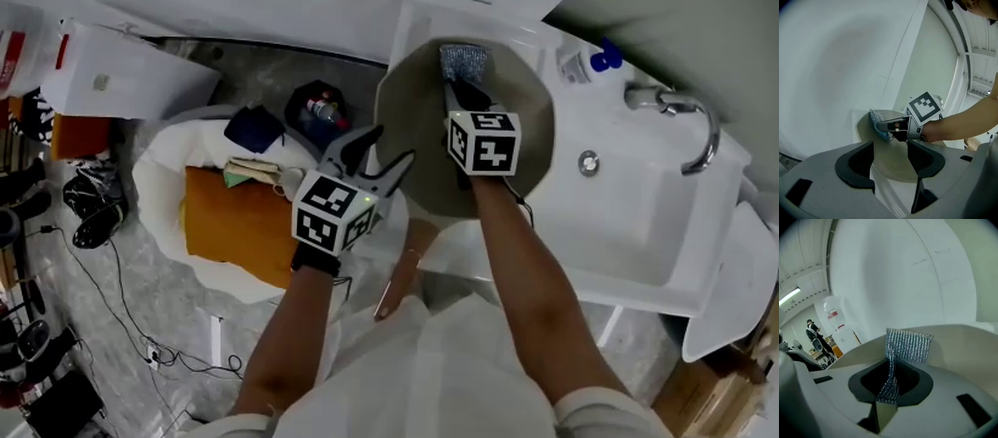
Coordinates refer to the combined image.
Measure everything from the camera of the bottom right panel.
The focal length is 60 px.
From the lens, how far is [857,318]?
2.391 feet

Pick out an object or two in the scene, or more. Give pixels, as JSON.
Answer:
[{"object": "scrubber", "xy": [909, 345]}]

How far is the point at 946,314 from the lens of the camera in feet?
0.477

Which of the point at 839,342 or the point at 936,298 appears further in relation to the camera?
the point at 839,342

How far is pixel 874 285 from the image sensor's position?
0.947 ft

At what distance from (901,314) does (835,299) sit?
1.056 meters

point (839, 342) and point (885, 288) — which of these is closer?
point (885, 288)

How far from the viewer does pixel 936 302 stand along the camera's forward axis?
0.151 meters

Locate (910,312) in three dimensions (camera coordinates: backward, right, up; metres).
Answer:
(-0.230, 0.084, 0.060)

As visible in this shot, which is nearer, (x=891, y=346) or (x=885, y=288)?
(x=891, y=346)

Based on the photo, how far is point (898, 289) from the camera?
216 millimetres

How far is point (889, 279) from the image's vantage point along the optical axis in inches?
8.54

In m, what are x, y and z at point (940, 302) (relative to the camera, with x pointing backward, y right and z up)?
(-0.144, 0.147, 0.073)

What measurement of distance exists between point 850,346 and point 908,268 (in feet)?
3.638

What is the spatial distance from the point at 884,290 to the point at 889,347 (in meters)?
0.256

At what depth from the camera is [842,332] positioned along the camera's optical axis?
0.838 meters

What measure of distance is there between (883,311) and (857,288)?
30.6cm

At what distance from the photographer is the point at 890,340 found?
0.119 meters
